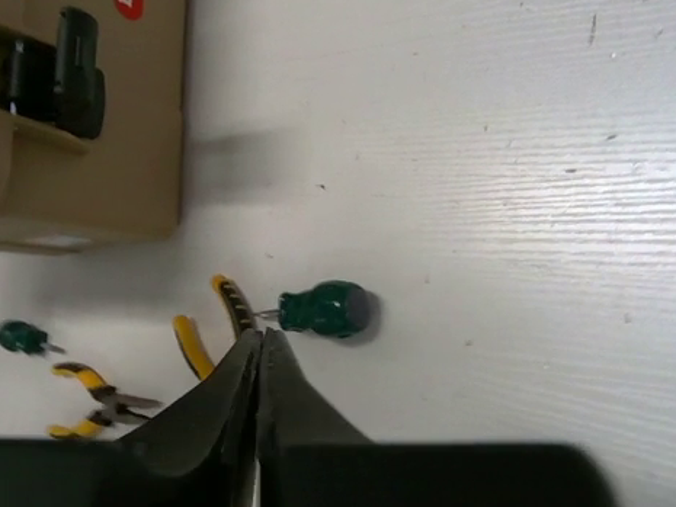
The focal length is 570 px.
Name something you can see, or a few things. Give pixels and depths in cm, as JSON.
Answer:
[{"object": "green screwdriver", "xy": [324, 310], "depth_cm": 32.3}]

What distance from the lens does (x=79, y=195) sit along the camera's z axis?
0.38 m

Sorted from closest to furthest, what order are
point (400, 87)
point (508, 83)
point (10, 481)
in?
point (10, 481), point (508, 83), point (400, 87)

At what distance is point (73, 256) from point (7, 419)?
0.709ft

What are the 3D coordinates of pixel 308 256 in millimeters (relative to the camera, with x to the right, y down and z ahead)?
(-20, 2, 373)

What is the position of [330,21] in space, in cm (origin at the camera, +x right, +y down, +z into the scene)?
(-0.6, -15.6, 38.9)

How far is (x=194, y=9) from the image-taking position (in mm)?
483

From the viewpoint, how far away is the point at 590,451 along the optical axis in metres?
0.26

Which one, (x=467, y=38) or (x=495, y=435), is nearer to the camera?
(x=495, y=435)

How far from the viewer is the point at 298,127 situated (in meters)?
0.39

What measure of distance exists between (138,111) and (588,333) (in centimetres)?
34.0

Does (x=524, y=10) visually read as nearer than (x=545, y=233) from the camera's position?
No

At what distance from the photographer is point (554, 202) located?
0.29 meters

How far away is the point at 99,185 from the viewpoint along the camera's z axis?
1.281ft

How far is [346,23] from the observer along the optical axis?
1.249 feet

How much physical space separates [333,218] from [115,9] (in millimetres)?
229

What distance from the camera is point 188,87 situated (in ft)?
1.55

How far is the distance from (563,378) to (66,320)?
467 mm
